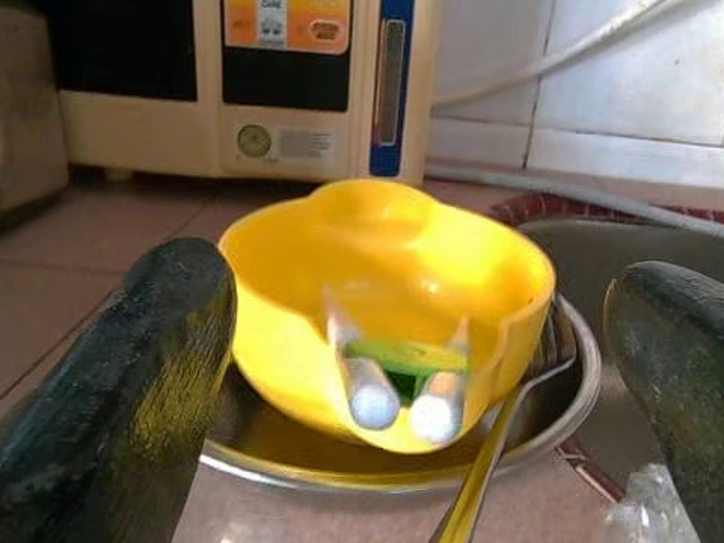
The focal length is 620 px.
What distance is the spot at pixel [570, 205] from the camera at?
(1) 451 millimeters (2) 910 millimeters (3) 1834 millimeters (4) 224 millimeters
1
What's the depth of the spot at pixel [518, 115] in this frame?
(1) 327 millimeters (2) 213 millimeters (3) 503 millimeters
3
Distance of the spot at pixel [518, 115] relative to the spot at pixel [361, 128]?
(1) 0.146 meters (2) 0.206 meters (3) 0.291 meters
2
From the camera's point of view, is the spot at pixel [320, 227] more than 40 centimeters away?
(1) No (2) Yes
1
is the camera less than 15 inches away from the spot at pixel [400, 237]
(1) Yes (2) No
1
